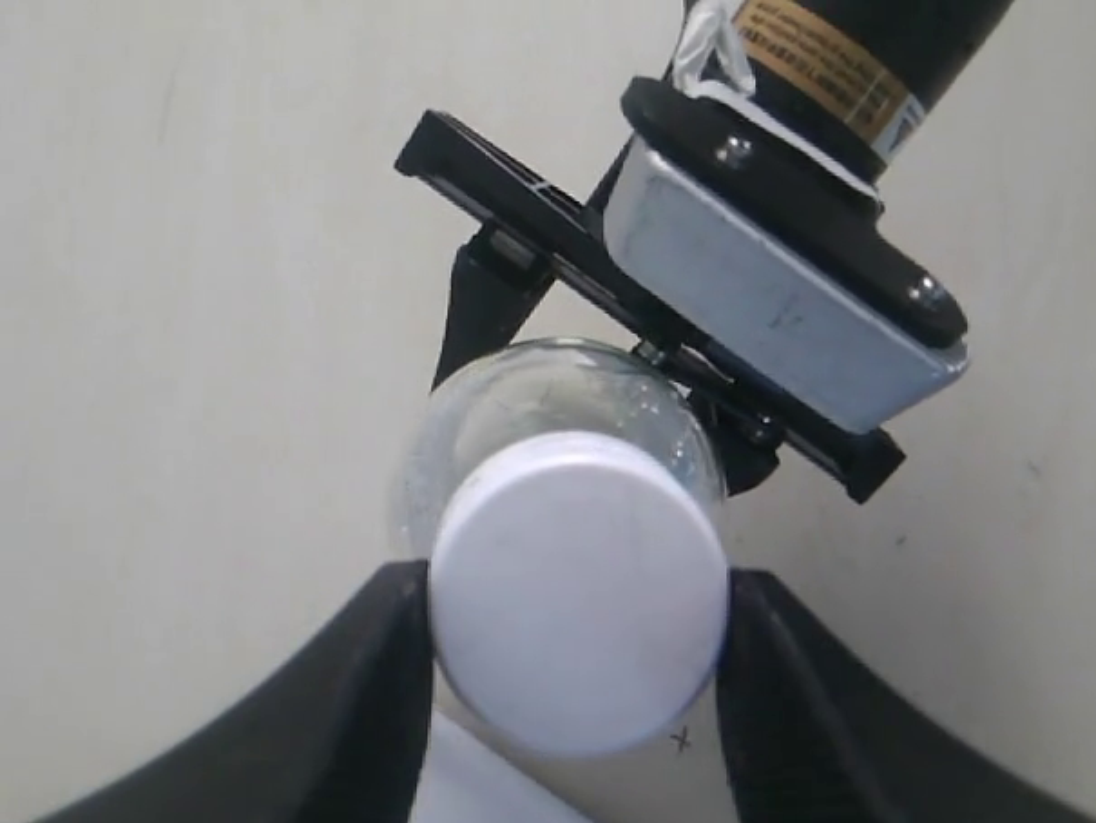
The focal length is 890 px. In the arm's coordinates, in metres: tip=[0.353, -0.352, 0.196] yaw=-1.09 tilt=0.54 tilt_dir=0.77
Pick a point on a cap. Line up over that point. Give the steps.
Cap: at (580, 595)
Going straight down, the gripper lands at: (677, 568)
Error right in the picture ≈ 0.001 m
Error up in the picture ≈ 0.005 m, ignoring height (the point only appears below the landing spot because of the viewpoint)
Picture right, in the arm's axes = (cos(yaw), sin(yaw)) = (cos(-1.09), sin(-1.09)) = (0.462, -0.887)
Picture up, in the arm's axes = (-sin(yaw), cos(yaw)) = (0.887, 0.462)
Move = error right × picture right + error up × picture up = 0.001 × (0.462, -0.887) + 0.005 × (0.887, 0.462) = (0.005, 0.001) m
New position = tip + move = (0.353, -0.352) + (0.005, 0.001) = (0.358, -0.351) m
Distance to move = √(0.005² + 0.001²) = 0.005 m
Lined up before the move (within 0.02 m)? 0.005 < 0.02, so yes
